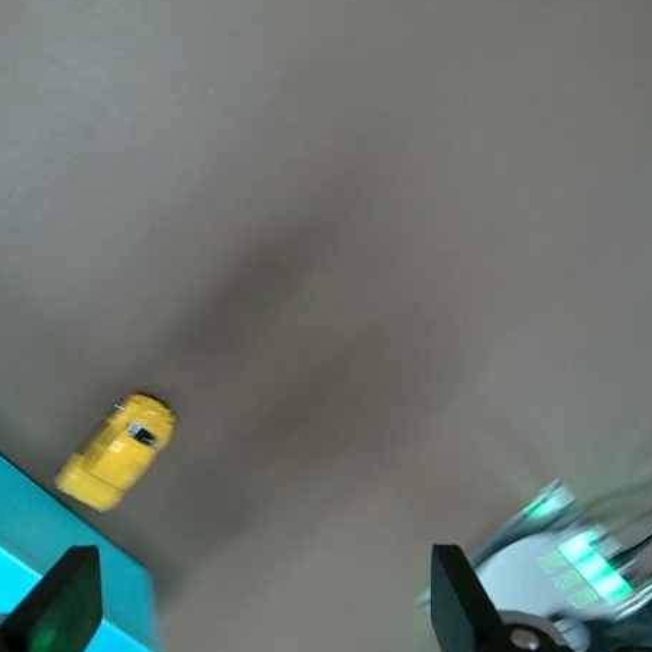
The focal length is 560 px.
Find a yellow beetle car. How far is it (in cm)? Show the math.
Pixel: (97, 474)
Edges: (78, 497), (160, 402)
Apparent span = √((160 - 78)² + (497 - 402)²) = 125 px
True span ≈ 8.5 cm
Depth = focal length · true span / apparent span = 560 · 8.5 / 125 = 38.1 cm
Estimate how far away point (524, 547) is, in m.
0.528
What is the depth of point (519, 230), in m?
0.420
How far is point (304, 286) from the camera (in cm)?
39.6
